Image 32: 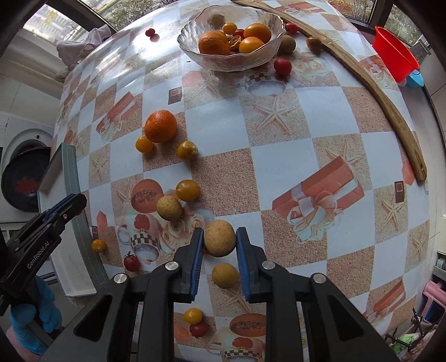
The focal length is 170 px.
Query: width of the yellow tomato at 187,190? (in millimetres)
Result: 25 millimetres
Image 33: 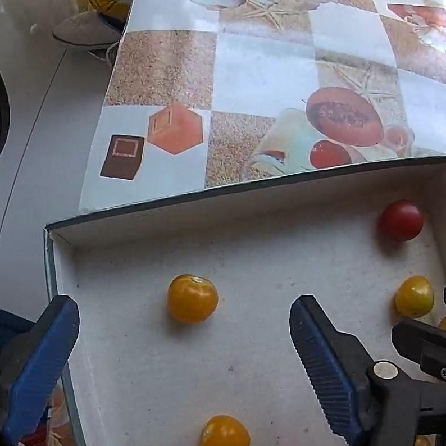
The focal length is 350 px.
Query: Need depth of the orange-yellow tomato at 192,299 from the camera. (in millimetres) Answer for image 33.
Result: 145 millimetres
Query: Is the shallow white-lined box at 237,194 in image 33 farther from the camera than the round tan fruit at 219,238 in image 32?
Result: yes
